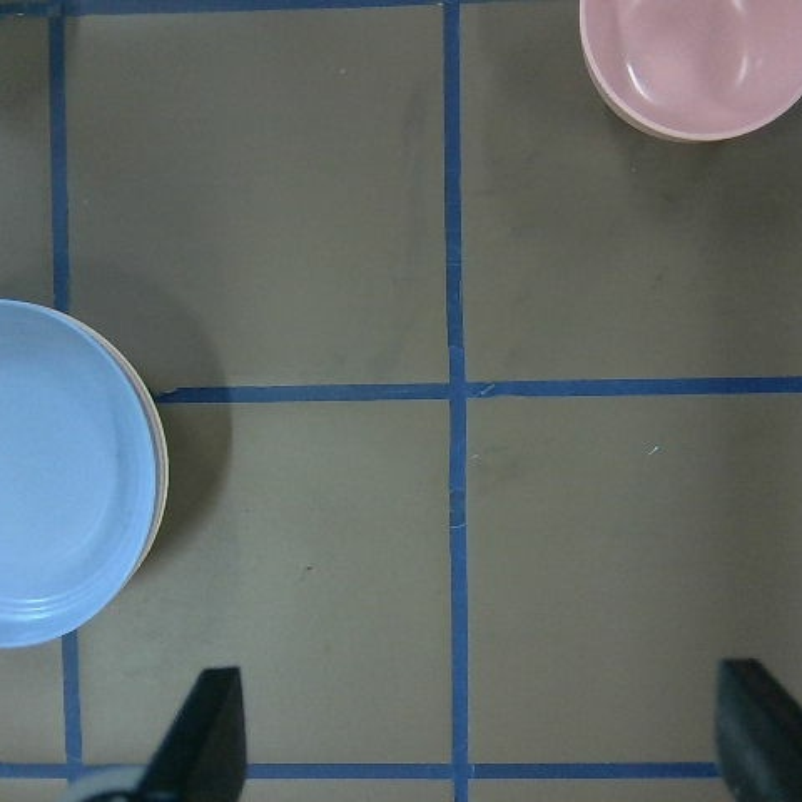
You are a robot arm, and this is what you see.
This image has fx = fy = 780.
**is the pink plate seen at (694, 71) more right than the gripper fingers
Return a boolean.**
true

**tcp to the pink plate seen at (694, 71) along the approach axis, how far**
Around 0.328 metres forward.

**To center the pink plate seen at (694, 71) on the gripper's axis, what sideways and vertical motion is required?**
The gripper should go 0.151 metres right and 0.219 metres up.

